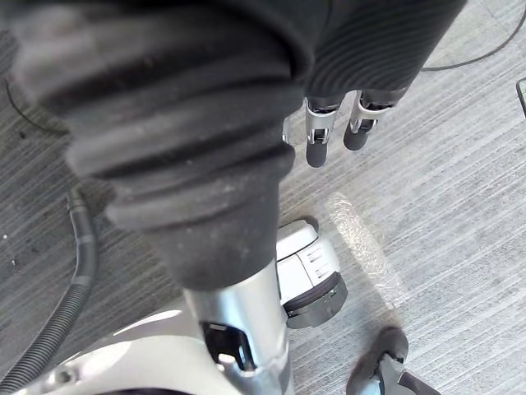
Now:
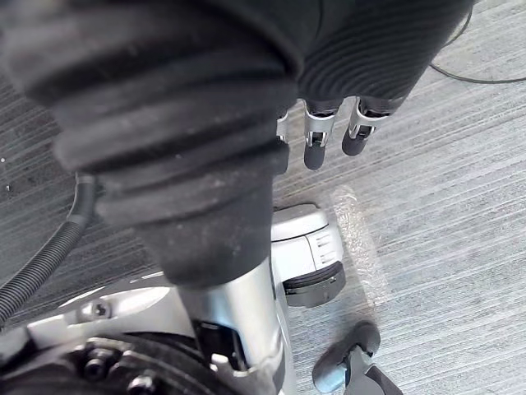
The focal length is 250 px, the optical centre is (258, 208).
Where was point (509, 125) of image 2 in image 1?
[483, 102]
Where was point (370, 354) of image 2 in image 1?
[400, 360]
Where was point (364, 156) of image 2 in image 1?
[350, 160]
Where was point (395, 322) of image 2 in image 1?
[420, 321]
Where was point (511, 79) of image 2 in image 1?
[472, 59]
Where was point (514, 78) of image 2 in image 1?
[474, 58]
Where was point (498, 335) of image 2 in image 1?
out of view
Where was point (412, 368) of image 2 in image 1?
[448, 365]
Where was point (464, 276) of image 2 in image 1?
[478, 259]
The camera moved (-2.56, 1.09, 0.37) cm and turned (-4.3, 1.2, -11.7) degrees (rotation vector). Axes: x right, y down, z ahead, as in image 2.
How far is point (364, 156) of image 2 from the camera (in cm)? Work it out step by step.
Same point in image 1: (350, 160)
Lens distortion: small
With the camera's turn undone = (350, 160) rotated by (4.3, -1.2, 11.7) degrees = (355, 160)
Parallax in x = 355 - 364 = -9 px, too small to triangulate
Depth by eye ≈ 61.7 cm
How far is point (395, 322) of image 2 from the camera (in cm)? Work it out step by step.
Same point in image 1: (420, 321)
Lens distortion: small
With the camera's turn undone = (420, 321) rotated by (4.3, -1.2, 11.7) degrees = (384, 326)
Parallax in x = 384 - 395 = -11 px
Pixels from centre = 384 - 258 = 126 px
Depth = (focal length × move right - pixels from centre × move ahead) / parallax = (250 × (-2.56) - 126 × 0.37) / (-11) = (-640 - 46.62) / (-11) = -686.62 / (-11) = 62.4 cm
